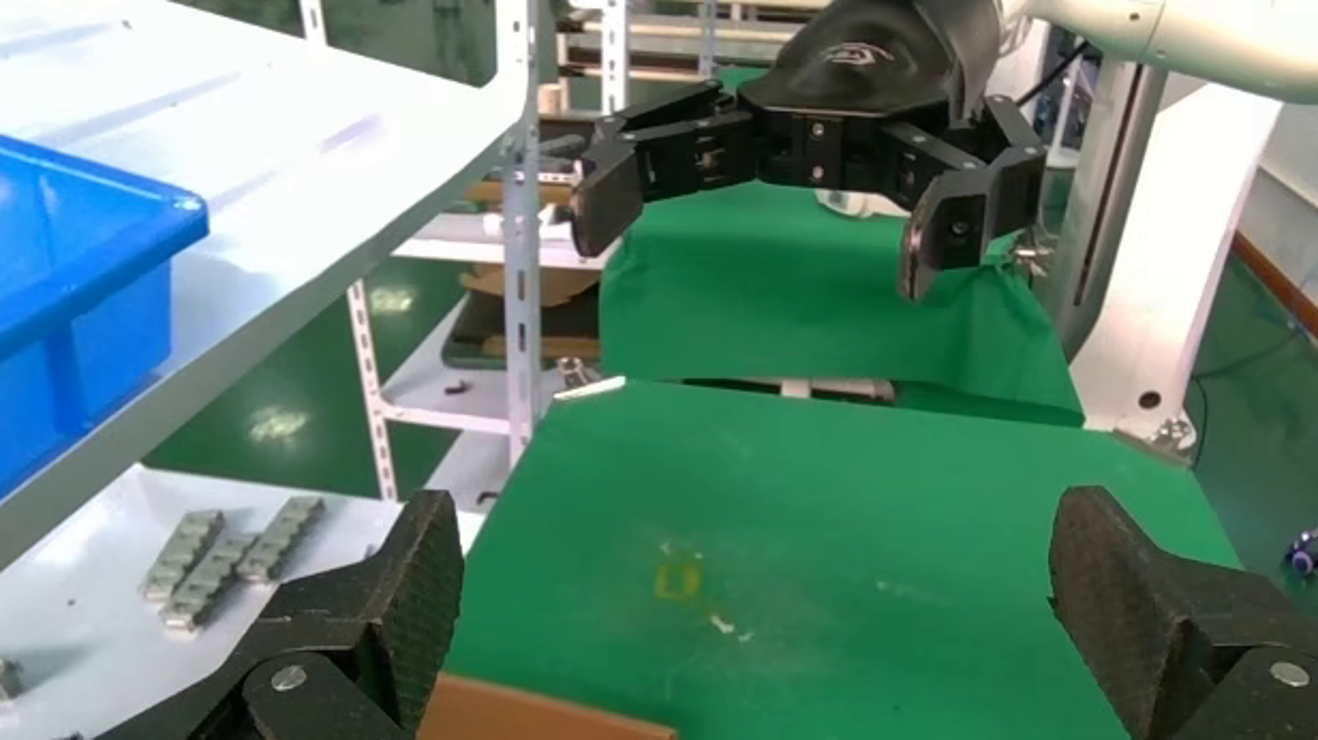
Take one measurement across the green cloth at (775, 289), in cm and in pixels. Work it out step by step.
Real size ≈ 64.4 cm
Endpoints: (605, 271), (1044, 318)
Size in pixels = sqrt((1044 - 605)^2 + (318 - 271)^2) = 442 px
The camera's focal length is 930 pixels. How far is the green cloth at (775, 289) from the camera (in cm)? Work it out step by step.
Distance = focal length * real size / size in pixels = 930 * 64.4 / 442 = 135.5 cm
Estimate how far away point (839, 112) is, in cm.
31.6
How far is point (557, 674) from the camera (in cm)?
60.9
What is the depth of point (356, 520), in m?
0.920
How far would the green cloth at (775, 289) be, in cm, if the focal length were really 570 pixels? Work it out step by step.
Distance = focal length * real size / size in pixels = 570 * 64.4 / 442 = 83.0 cm
